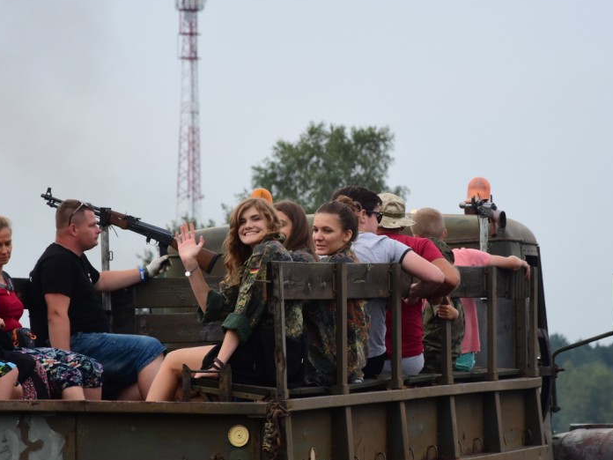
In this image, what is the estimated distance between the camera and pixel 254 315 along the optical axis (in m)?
11.1

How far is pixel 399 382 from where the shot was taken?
12314 mm

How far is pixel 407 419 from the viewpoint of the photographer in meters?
12.6

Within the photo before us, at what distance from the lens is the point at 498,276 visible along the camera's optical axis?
600 inches

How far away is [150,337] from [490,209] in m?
2.75

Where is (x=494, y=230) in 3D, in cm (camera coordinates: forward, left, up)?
(1794, -123, 0)

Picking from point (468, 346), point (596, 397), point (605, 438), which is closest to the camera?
point (468, 346)

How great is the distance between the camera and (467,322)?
1526cm

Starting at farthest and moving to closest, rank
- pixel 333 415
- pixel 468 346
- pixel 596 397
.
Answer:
1. pixel 596 397
2. pixel 468 346
3. pixel 333 415

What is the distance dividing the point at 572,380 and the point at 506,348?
5571 centimetres

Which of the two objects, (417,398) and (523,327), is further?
(523,327)

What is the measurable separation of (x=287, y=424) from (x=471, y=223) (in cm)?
835

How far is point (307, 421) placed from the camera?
10.9m

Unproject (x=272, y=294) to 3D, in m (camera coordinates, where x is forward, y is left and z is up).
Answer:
(11.02, 0.14, -0.26)

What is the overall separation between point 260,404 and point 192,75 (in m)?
38.0

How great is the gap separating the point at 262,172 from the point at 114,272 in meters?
35.0

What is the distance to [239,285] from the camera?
11736 mm

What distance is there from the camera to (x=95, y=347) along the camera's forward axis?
48.0 feet

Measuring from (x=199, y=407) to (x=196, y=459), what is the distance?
0.70ft

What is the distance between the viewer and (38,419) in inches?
415

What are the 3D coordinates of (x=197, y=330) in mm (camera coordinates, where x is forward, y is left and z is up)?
(17306, 685, -635)

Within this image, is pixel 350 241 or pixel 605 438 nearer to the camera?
pixel 350 241

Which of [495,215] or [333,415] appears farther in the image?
[495,215]
